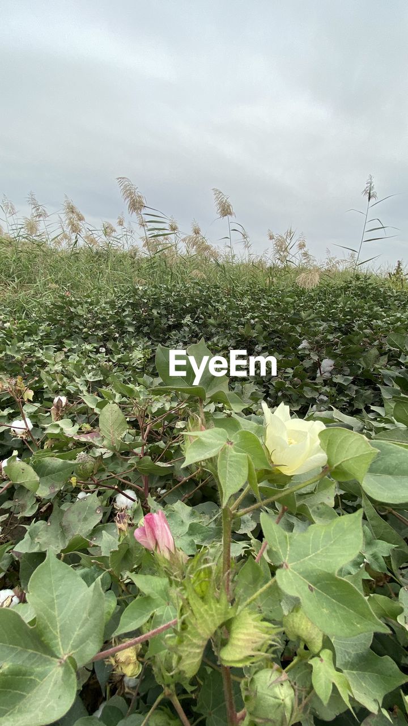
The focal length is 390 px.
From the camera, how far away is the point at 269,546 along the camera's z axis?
34 centimetres

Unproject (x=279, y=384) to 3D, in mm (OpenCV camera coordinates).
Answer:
(291, 82, 1510)

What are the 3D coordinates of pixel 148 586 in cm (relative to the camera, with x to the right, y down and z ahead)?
(-5, 22, 38)

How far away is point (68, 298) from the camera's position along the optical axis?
2.90 meters

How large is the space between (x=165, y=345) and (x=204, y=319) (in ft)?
1.03

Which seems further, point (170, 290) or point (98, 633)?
point (170, 290)

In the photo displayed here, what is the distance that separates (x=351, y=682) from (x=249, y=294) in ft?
9.44

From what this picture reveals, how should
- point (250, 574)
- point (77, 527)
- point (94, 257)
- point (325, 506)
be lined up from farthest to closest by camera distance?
point (94, 257)
point (77, 527)
point (325, 506)
point (250, 574)

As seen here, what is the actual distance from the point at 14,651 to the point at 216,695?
201mm

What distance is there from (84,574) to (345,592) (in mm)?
337

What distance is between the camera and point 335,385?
66.9 inches

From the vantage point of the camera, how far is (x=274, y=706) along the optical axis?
0.31 m

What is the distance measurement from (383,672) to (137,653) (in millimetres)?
252

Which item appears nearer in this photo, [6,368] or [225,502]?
[225,502]

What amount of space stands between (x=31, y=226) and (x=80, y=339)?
4.48 metres

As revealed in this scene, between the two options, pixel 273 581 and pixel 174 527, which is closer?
pixel 273 581

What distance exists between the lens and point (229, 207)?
554 cm

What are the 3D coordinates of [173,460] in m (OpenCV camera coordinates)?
(-0.06, 0.20, 0.80)

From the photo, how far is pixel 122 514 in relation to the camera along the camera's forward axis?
1.89 feet

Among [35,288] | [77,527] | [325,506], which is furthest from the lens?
[35,288]

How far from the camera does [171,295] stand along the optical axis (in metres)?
2.85

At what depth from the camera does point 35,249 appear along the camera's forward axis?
5.45 m

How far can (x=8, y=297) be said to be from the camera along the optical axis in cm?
385
